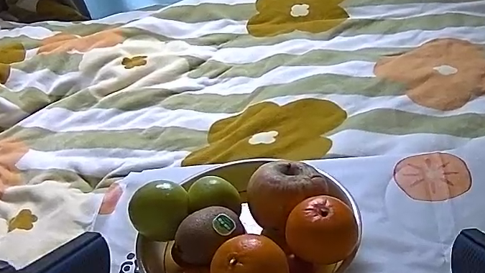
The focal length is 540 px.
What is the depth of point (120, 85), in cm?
117.4
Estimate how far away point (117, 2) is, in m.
1.81
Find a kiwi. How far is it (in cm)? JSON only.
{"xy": [208, 233], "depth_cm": 42.6}
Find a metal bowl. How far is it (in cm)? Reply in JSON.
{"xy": [338, 272], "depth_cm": 40.9}
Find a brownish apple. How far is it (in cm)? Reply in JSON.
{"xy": [286, 188], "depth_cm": 45.2}
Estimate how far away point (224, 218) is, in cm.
44.0
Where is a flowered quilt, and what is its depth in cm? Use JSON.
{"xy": [289, 77], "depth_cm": 111.3}
